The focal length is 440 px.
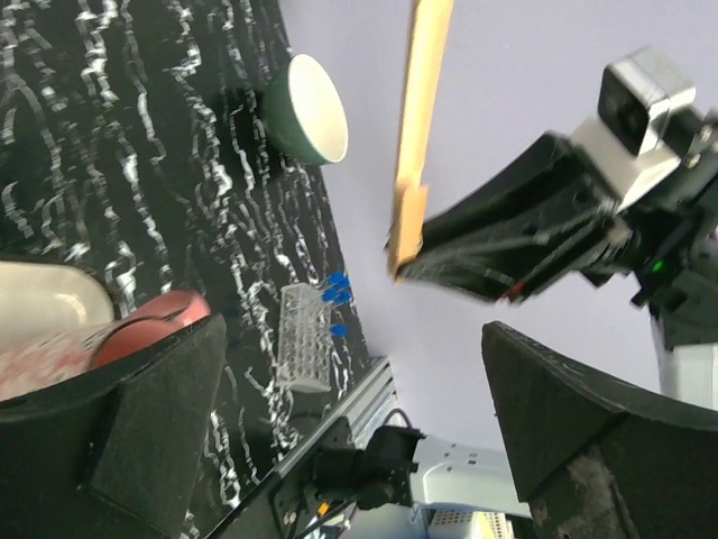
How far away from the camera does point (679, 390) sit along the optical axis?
34.5 cm

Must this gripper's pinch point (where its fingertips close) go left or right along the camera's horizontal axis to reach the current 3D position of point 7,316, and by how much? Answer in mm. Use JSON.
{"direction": "left", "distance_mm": 240}

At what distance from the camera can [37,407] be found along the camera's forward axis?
0.071 metres

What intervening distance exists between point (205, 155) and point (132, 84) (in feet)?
0.335

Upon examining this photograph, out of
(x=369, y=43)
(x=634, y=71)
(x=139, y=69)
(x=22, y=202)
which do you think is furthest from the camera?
(x=369, y=43)

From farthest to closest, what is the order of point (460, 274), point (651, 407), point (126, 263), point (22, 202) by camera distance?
point (126, 263) → point (22, 202) → point (460, 274) → point (651, 407)

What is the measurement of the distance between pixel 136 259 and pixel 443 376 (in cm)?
60.4

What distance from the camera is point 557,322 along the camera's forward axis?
0.733 m

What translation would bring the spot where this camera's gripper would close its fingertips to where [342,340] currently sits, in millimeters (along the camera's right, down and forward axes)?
(-27, 91, 571)

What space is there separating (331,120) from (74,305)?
0.467m

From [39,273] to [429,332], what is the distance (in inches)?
25.06

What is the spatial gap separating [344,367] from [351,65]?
1.720 ft

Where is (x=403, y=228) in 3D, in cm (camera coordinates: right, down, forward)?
(2.3, -2.4, 23.3)

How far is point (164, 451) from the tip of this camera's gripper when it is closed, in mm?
69

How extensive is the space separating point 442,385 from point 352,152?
1.545ft

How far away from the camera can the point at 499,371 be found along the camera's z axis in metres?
0.131

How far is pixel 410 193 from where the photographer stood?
0.217 meters

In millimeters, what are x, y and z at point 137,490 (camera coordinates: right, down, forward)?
(-46, 44, 89)

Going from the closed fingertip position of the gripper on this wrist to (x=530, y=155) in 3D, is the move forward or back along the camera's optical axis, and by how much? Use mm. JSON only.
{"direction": "forward", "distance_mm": 115}

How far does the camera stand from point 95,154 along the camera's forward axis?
38.1 cm

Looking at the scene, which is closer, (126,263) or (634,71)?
(634,71)

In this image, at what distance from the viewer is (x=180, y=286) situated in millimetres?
438

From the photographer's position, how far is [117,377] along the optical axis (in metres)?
0.089

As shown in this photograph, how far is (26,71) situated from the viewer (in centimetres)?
34.0

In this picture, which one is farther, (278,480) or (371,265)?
(371,265)

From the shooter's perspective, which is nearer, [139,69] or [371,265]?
[139,69]

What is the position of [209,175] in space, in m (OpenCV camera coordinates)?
(-0.175, -0.113, 0.505)
